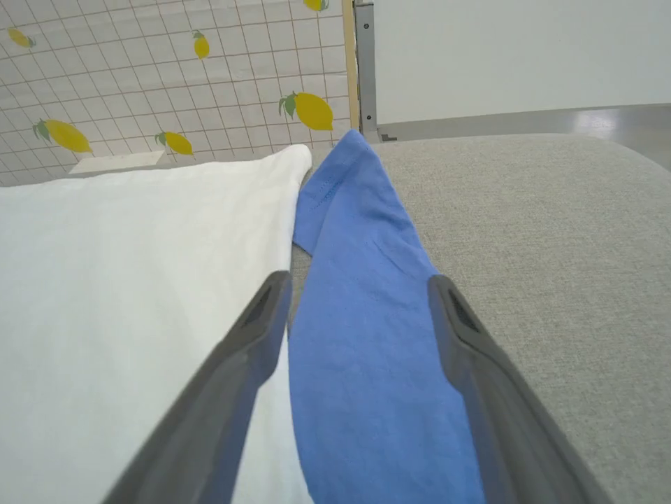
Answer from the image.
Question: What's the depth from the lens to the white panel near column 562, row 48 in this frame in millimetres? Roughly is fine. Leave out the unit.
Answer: 812

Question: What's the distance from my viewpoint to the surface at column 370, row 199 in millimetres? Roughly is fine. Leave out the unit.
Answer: 215

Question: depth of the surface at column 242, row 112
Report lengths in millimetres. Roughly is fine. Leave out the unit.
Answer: 763

